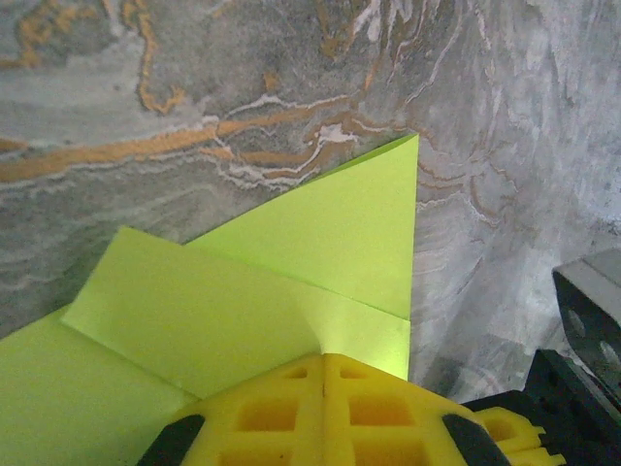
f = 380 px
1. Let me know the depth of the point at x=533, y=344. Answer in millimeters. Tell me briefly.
The distance between the lens and the point at x=533, y=344 is 381 mm.
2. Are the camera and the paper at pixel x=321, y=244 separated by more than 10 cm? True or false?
False
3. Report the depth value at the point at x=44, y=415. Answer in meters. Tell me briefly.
The point at x=44, y=415 has a depth from the camera of 0.050 m.
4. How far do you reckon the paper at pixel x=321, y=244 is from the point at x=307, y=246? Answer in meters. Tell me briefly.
The estimated distance from the point at x=307, y=246 to the paper at pixel x=321, y=244 is 0.004 m.
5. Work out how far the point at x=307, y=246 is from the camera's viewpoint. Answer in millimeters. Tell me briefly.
The depth of the point at x=307, y=246 is 76 mm.
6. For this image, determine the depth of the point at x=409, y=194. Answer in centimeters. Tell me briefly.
The distance from the camera to the point at x=409, y=194 is 9.7 cm.
